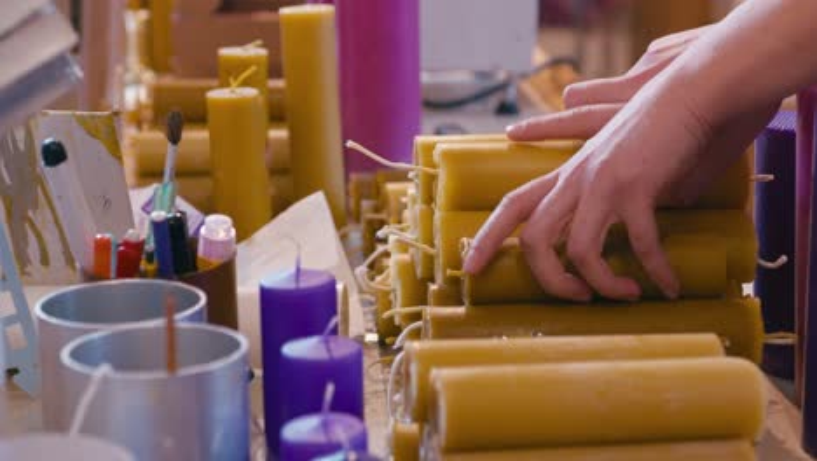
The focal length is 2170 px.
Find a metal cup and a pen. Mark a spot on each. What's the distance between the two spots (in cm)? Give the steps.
Metal cup: pixel (102, 316), depth ≈ 123.5 cm
Pen: pixel (68, 203), depth ≈ 134.7 cm
Gap across the image ≈ 7.5 cm
Depth gap = 134.7 - 123.5 = 11.2 cm
Straight-line distance = sqrt(gap across the image^2 + depth gap^2) = sqrt(7.5^2 + 11.2^2) = 13.5 cm
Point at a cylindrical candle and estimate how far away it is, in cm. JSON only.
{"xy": [597, 402], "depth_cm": 113.1}
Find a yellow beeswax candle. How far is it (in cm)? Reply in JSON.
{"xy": [608, 320], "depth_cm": 131.7}
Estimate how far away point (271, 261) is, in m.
1.585
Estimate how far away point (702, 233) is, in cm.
136.5
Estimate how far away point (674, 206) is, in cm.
138.1
